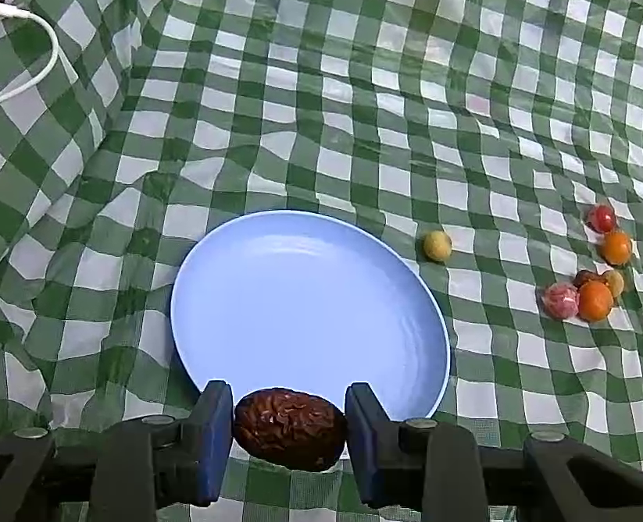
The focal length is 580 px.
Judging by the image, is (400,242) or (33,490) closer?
(33,490)

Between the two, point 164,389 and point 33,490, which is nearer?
point 33,490

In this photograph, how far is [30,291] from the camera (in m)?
0.344

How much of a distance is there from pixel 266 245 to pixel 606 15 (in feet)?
1.900

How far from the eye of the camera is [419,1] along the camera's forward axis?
63.6 cm

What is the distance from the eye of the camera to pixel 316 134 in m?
0.547

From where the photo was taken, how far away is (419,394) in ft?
1.280

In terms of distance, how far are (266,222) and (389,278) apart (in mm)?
104

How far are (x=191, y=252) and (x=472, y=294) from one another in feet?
0.792

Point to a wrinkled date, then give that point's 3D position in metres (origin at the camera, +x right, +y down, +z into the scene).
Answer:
[289, 427], at (-0.007, 0.039, 0.133)

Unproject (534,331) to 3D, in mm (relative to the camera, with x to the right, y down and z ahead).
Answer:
(185, 61, 479)

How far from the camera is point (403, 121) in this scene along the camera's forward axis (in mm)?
607

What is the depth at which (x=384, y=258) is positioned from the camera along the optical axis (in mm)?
451

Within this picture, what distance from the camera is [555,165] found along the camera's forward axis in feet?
2.109

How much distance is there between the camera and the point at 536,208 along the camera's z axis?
583 mm

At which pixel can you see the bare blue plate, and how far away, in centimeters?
[309,303], 42.2 centimeters

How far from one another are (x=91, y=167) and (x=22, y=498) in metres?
0.413

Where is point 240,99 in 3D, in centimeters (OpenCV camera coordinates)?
(-7.9, -15.9, 55.3)

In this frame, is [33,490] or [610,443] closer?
[33,490]
